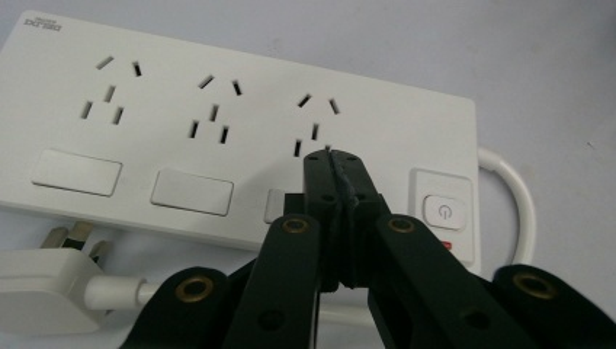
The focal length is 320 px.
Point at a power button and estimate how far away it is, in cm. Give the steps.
Pixel: (443, 208)
Opposite edges: (422, 209), (465, 216)
Apparent size = sqrt((465 - 422)^2 + (216 - 209)^2) = 44 px
Actual size: about 1.9 cm
Depth = focal length * actual size / apparent size = 320 * 1.9 / 44 = 13.8 cm
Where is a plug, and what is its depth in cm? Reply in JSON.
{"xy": [58, 293], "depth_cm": 9.8}
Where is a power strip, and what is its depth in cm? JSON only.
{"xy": [161, 130], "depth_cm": 13.0}
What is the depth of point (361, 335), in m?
0.137
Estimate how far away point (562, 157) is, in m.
0.180
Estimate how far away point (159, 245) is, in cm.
13.9
